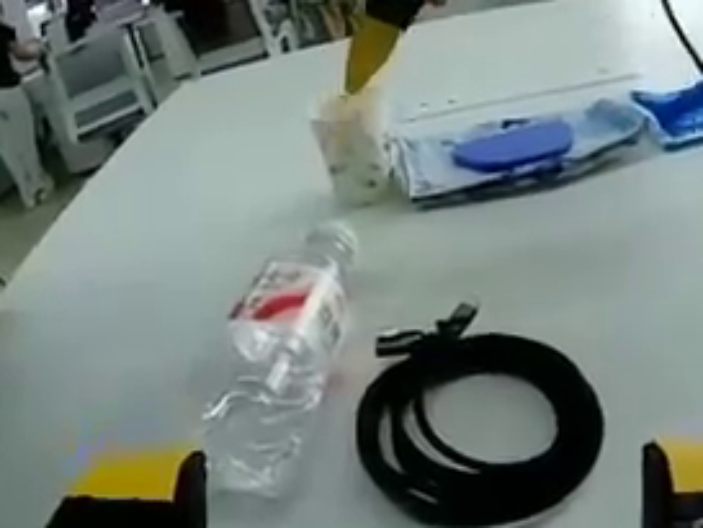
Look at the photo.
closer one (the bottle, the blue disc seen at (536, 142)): bottle
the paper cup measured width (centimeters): 4.9
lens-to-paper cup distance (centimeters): 40.3
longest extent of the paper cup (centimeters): 9.4
